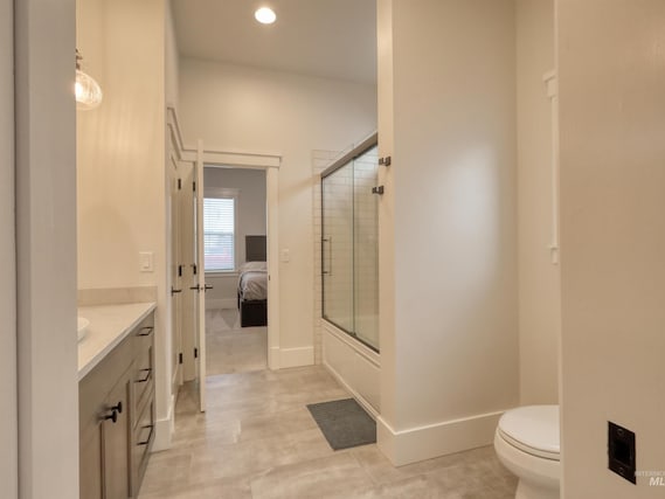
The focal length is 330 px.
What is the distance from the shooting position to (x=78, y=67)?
1569 mm

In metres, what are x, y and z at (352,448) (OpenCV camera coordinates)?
(0.12, 1.23, 2.05)

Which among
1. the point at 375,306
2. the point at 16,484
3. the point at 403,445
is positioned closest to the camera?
the point at 16,484

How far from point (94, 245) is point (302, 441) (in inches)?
69.8

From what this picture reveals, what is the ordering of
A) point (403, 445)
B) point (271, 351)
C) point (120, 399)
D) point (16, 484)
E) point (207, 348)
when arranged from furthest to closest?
point (207, 348), point (271, 351), point (403, 445), point (120, 399), point (16, 484)

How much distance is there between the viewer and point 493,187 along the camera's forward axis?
2108 millimetres

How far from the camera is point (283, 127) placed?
3422 millimetres

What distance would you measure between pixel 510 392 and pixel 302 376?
1767 millimetres

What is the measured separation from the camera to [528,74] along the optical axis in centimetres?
208

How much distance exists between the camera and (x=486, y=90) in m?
2.09

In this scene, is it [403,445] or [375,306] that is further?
[375,306]

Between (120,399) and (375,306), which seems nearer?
(120,399)

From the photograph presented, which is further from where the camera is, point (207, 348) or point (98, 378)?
point (207, 348)

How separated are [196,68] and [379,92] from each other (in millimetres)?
2115

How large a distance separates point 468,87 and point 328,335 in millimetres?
2429

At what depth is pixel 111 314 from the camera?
5.28 ft

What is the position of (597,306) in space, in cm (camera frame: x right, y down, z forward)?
(47, 10, 62)

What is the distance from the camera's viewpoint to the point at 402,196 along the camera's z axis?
1894 mm

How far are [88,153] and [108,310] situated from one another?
0.95 m

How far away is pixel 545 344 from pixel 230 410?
220 centimetres

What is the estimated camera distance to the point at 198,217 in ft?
8.31

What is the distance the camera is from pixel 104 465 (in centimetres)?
104

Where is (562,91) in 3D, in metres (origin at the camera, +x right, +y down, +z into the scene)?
(0.45, -0.31, 0.67)
